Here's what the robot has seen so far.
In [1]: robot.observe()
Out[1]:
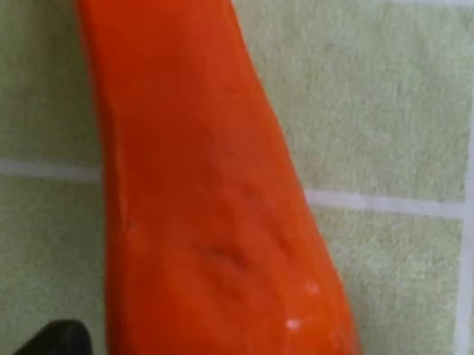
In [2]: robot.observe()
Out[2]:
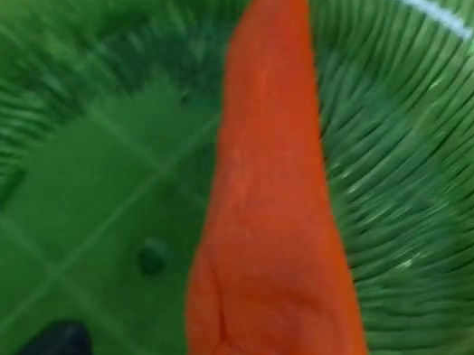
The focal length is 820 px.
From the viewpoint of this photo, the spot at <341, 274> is 17.9 cm away.
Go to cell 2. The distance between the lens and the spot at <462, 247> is 20.8 cm.
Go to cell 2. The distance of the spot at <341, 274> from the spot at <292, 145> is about 3.8 cm.
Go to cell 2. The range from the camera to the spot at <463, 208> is 21.2 cm.
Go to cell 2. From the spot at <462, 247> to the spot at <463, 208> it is 1.1 cm.
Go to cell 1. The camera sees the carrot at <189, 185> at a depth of 11.7 cm.
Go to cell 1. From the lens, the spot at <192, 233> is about 11.5 cm away.
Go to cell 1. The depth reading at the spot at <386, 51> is 15.1 cm.
